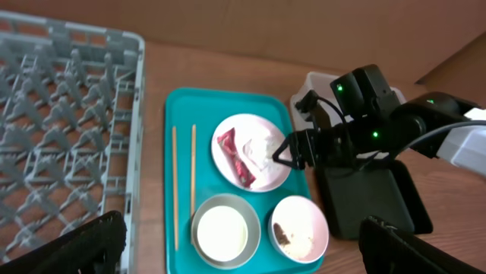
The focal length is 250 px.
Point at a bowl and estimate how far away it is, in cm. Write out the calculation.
Pixel: (298, 218)
Endpoints: (271, 215), (327, 243)
Apparent size = sqrt((327 - 271)^2 + (243 - 215)^2) = 63 px
Real size: about 11.8 cm
Depth = focal length * real size / apparent size = 250 * 11.8 / 63 = 46.8 cm
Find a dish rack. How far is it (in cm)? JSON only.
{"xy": [73, 71], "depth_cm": 47.6}
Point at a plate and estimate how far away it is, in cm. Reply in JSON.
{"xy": [254, 128], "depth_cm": 58.5}
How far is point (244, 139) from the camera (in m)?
0.56
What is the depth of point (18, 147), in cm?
40.0
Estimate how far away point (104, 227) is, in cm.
8.2
